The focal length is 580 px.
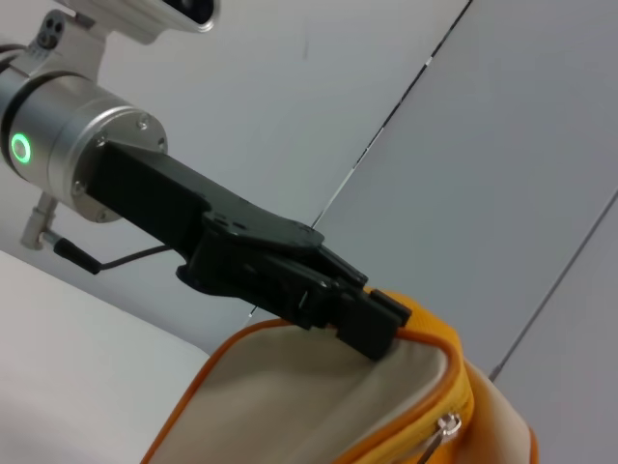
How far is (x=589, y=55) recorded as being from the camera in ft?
2.075

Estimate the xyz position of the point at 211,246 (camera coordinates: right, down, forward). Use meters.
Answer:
(-0.041, 0.005, 0.229)

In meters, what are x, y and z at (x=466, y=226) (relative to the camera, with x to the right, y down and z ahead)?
(0.168, -0.007, 0.651)

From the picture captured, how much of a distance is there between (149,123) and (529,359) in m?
0.393

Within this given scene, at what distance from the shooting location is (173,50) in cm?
72.7

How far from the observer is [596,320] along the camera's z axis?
49.4cm

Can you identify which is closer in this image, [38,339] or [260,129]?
[38,339]

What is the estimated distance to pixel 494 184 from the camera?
2.131 feet

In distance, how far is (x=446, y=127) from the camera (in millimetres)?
765

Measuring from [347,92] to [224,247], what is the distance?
660 mm

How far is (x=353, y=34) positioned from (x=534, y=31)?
0.787 feet

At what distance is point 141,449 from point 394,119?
583 millimetres

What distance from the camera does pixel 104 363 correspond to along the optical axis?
23.28 inches

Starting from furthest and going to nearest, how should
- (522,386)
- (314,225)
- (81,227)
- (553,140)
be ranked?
(314,225) → (81,227) → (553,140) → (522,386)

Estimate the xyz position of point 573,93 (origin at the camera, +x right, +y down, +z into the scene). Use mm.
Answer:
(273, -148, 625)

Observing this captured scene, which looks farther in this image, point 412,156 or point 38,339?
point 412,156

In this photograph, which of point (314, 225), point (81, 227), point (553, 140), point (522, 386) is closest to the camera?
point (522, 386)

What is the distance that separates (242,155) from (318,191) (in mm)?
135

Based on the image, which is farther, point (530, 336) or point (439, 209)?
point (439, 209)

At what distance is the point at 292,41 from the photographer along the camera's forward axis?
79.0 cm

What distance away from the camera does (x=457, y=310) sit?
1.987 feet

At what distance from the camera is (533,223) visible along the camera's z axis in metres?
0.584

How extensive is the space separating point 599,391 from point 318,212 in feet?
1.655
